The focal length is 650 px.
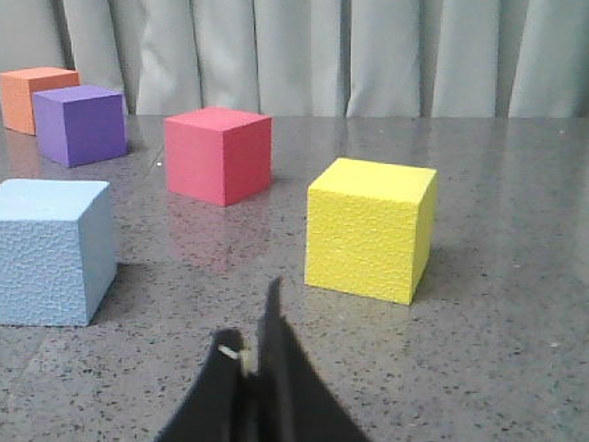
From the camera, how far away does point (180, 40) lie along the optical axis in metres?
0.742

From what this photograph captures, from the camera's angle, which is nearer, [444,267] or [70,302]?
[70,302]

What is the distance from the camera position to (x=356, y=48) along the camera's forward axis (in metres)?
0.747

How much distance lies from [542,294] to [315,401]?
0.318m

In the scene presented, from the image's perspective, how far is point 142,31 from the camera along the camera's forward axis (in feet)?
2.465

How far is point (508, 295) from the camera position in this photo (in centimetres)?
37.3

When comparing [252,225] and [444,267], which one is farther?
[252,225]

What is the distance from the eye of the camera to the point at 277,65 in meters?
0.754

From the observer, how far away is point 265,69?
758mm

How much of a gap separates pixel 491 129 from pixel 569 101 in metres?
0.117

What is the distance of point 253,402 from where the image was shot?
0.094 m

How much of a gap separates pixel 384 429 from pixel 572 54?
0.619m

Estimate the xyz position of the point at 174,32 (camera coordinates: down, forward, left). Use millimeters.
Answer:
(-217, 736, 138)

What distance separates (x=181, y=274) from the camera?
1.267ft

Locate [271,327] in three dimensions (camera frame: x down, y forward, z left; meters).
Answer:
(0.019, 0.114, 0.004)

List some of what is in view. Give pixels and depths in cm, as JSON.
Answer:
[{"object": "yellow cube", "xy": [369, 229], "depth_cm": 35.1}]

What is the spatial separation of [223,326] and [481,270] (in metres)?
0.165

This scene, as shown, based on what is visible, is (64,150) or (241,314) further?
(64,150)
